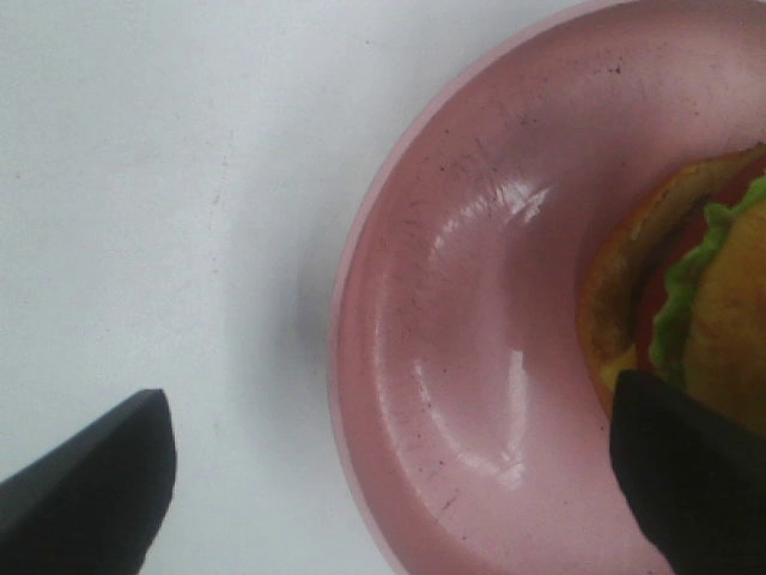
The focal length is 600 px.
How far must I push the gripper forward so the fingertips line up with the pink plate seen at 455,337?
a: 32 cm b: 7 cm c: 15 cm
b
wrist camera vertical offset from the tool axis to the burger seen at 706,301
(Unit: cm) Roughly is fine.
2 cm up.
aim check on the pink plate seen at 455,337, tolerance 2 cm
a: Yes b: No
b
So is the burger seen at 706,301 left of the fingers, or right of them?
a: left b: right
b
